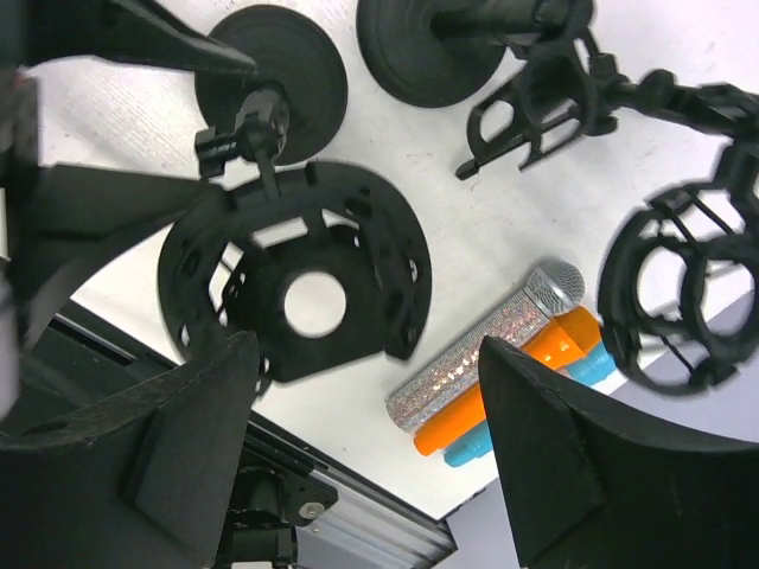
Am I to the right of the silver glitter microphone @ (554, 289), meaning I should slide left?
No.
Camera-to-silver glitter microphone @ (554, 289) range? (Unit: inches) A rough figure will do. Number only.
17
